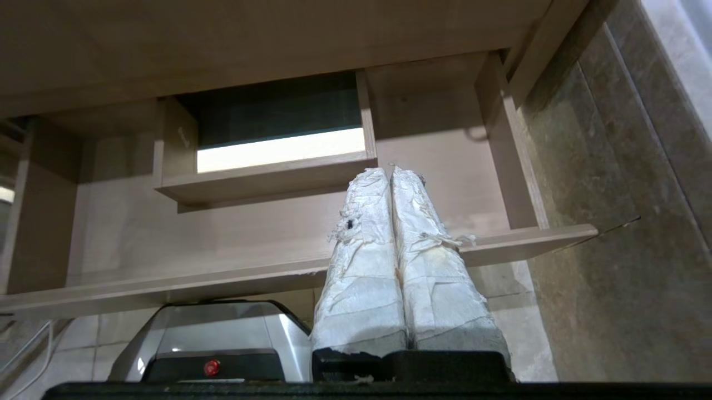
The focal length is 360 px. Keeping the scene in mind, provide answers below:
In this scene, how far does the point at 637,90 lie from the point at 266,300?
710 mm

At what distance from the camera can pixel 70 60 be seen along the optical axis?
1.768ft

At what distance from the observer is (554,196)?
72.9 cm

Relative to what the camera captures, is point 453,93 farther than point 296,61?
Yes

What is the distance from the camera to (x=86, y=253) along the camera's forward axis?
745mm

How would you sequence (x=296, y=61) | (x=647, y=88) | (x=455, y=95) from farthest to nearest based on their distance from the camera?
(x=455, y=95)
(x=296, y=61)
(x=647, y=88)

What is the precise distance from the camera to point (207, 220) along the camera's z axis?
0.750m

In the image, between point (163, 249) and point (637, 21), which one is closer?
point (637, 21)

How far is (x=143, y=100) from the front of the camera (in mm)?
708

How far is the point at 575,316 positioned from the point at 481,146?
39.7 centimetres

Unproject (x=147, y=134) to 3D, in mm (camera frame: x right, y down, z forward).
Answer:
(-482, -152, 821)

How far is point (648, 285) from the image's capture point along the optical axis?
51.7 cm

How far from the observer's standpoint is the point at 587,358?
69.6cm

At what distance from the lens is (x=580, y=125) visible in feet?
2.030

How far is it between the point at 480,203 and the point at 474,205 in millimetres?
13

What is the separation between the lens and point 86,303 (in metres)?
0.550

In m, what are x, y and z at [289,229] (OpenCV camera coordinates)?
(-0.137, 0.058, 0.733)

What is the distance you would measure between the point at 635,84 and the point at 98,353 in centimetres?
127.9

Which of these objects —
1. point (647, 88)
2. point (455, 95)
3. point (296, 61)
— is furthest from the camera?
point (455, 95)

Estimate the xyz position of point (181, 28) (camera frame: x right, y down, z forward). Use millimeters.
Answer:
(-246, -244, 500)

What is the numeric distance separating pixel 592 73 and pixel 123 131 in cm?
94.6

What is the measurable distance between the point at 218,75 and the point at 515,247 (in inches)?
21.88

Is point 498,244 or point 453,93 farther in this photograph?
point 453,93
